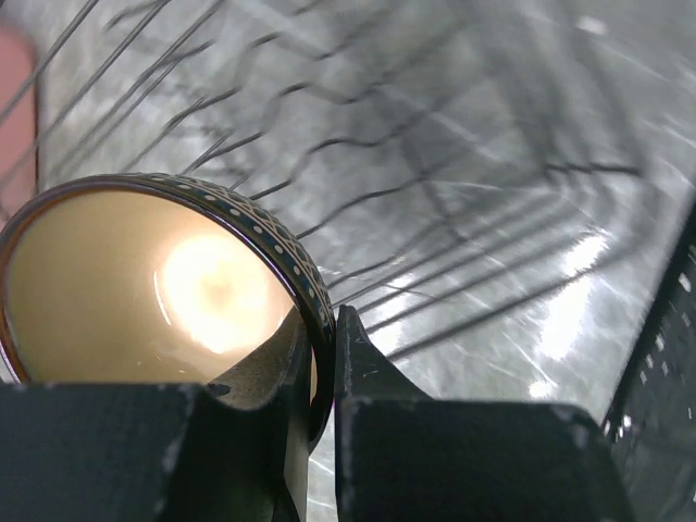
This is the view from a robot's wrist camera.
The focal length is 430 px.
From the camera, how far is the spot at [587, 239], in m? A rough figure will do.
Roughly 0.25m.
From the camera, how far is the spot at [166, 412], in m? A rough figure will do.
Roughly 0.03m.
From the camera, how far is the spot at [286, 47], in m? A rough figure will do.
Roughly 0.29m.
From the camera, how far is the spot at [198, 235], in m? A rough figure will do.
Roughly 0.16m.
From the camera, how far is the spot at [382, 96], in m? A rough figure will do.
Roughly 0.27m.
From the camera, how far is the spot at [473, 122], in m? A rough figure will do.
Roughly 0.26m.
